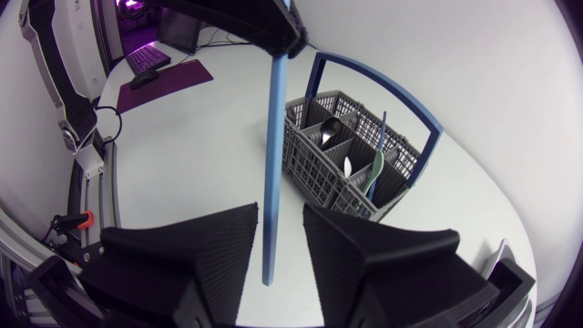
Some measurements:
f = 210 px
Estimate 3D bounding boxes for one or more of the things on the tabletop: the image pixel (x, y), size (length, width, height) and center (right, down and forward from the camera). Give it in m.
1. gray cutlery basket: [332, 177]; [0.282, 0.242, 0.128]; [0.101, -0.036, 0.362] m

